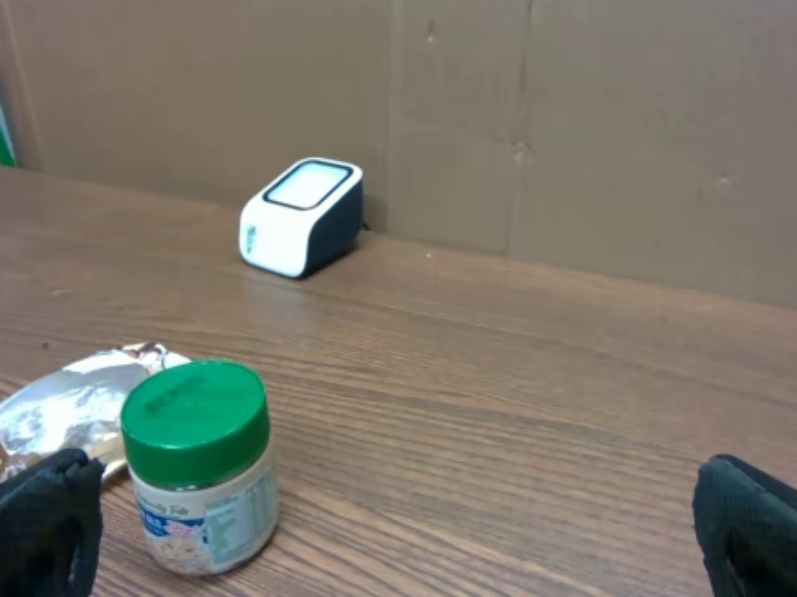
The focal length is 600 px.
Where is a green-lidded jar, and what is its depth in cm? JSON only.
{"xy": [195, 422], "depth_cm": 26.5}
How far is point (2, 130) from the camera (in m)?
1.00
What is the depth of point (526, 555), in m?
0.30
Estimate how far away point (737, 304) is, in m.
0.55
